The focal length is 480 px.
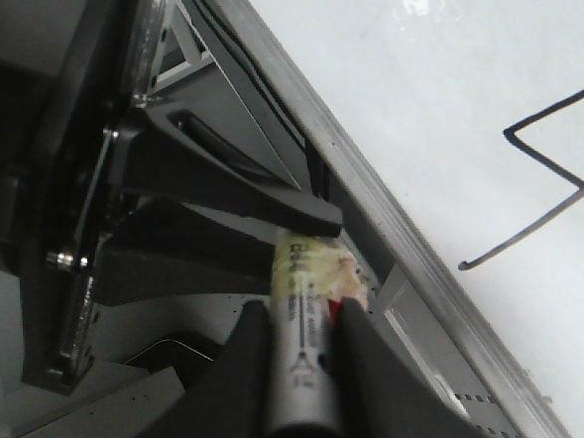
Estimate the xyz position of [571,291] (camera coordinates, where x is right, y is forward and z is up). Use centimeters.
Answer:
(11.9, 20.6, -3.1)

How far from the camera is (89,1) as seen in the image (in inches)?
5.24

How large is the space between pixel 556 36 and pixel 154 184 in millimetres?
171

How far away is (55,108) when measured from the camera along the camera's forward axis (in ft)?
0.423

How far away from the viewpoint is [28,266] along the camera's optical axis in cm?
14.2

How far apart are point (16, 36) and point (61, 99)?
0.022m

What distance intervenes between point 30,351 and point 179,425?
0.120 meters

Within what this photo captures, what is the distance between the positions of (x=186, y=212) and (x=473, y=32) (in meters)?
0.150

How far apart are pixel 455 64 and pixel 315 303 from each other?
159 mm

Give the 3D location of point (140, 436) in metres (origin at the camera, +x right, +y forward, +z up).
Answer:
(-0.020, 0.066, -0.029)

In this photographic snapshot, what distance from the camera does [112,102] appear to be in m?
0.144

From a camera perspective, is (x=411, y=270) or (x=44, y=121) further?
(x=411, y=270)

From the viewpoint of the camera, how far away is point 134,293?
0.502 feet

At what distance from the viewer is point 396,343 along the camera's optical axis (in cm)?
65.0

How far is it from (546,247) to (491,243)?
2.3cm

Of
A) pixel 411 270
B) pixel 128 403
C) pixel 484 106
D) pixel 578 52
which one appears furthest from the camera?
pixel 128 403

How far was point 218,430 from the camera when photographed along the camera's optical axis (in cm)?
6.7

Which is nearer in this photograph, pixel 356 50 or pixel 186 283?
pixel 186 283

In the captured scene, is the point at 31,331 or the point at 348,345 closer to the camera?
the point at 348,345

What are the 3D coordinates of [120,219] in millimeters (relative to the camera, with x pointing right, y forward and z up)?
(-55, 158, 0)

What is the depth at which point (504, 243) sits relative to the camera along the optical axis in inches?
8.67

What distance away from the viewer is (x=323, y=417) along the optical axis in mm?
84

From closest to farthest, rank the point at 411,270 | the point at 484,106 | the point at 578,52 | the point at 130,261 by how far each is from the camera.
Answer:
the point at 130,261 → the point at 578,52 → the point at 484,106 → the point at 411,270
